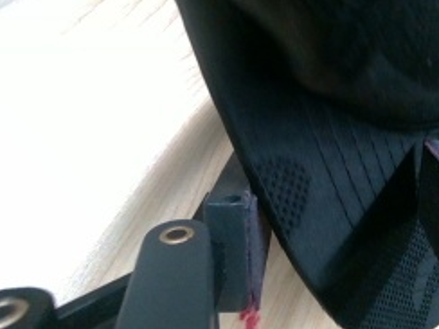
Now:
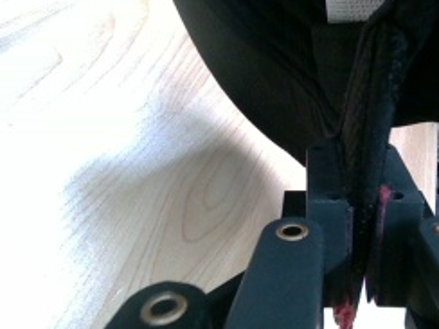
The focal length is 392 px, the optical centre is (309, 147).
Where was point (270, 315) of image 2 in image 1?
on the gripper
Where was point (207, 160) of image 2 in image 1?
hidden
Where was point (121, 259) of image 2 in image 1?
hidden
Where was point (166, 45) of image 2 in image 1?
hidden
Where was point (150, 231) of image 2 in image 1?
hidden
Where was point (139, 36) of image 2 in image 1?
out of view
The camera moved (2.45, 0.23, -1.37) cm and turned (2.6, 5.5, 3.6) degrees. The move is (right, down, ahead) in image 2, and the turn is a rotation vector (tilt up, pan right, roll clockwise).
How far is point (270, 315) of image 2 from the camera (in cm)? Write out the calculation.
In image 1: it moves with the camera, so can't triangulate
Depth: about 5.4 cm
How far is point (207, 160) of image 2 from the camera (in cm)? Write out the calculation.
In image 1: hidden, so can't triangulate
Depth: about 34.6 cm
